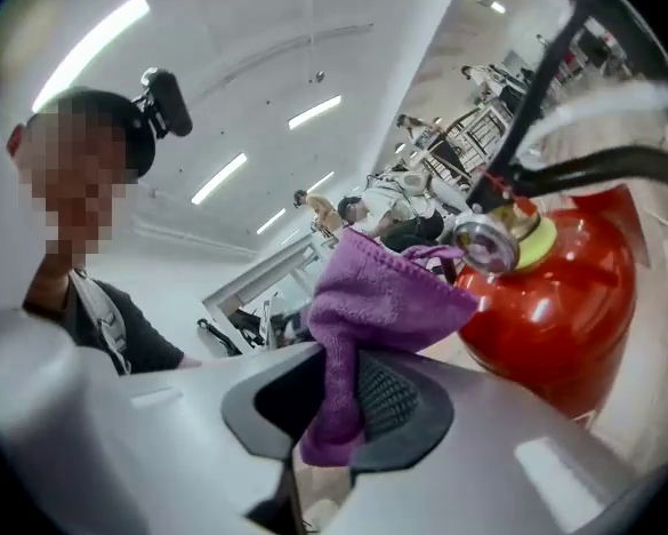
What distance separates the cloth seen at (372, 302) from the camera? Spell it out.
Four inches
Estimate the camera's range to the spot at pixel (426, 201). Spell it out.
Forty-one inches
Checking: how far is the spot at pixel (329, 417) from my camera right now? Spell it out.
Four inches
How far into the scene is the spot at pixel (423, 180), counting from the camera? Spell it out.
Thirty-nine inches
